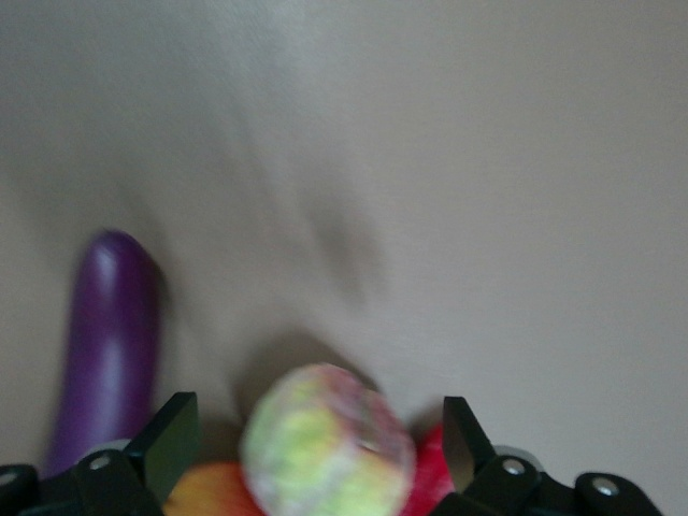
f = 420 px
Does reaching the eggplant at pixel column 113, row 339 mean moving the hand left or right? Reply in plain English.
Aligning the TCP with the eggplant at pixel column 113, row 339 requires a shift to the left.
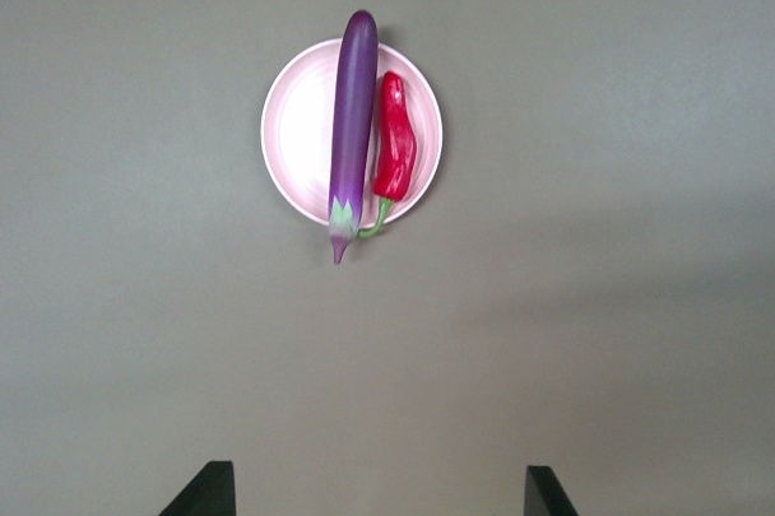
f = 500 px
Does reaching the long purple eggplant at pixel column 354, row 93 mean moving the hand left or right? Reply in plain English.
Aligning the TCP with the long purple eggplant at pixel column 354, row 93 requires a shift to the left.
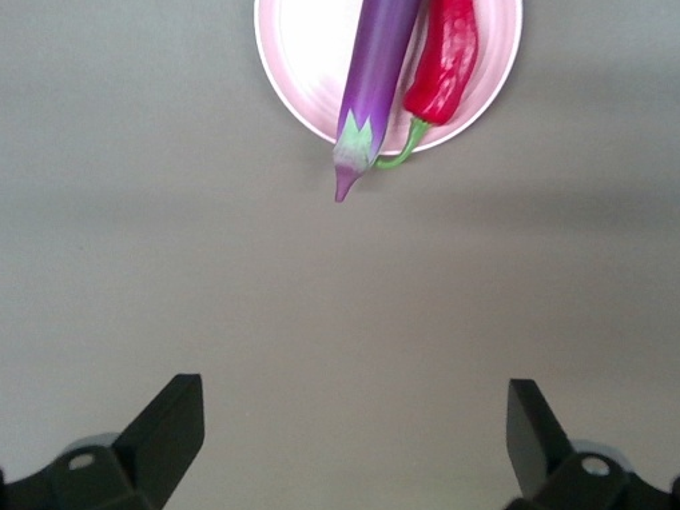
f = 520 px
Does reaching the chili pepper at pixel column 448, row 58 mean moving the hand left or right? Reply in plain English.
Aligning the TCP with the chili pepper at pixel column 448, row 58 requires a shift to the right.
